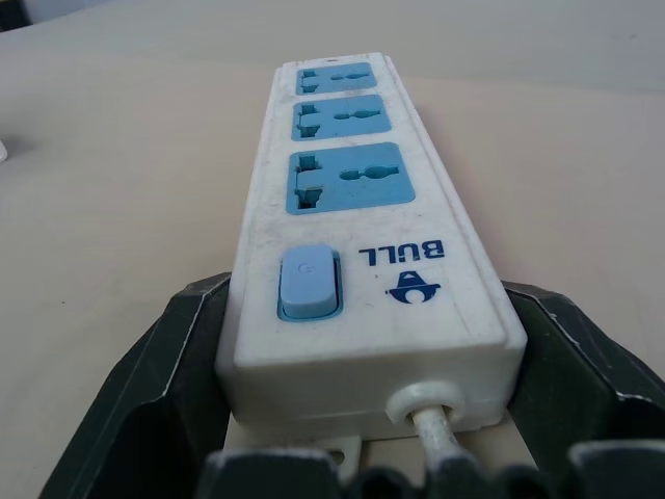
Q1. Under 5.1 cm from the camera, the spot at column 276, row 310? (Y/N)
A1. N

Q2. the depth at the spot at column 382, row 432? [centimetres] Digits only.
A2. 8.7

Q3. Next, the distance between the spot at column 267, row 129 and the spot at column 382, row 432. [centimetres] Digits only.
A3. 10.1

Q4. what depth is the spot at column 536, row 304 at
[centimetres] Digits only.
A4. 7.2

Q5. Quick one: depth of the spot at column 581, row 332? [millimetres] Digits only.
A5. 65

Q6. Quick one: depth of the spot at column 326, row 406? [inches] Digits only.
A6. 3.1

